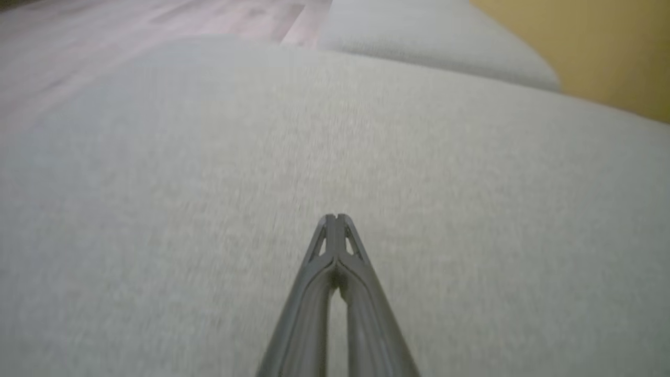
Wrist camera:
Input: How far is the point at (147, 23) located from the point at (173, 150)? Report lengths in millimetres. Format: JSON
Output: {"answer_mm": 1676}
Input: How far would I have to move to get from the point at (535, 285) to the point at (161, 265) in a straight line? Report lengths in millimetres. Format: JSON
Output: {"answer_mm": 205}
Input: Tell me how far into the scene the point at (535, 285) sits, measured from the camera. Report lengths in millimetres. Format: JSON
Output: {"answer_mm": 144}
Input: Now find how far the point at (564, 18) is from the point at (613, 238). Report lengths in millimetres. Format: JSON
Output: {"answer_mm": 765}
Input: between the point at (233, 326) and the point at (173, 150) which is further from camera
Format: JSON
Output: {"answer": "point at (173, 150)"}
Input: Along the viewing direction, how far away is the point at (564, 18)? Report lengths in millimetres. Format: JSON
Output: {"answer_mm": 611}
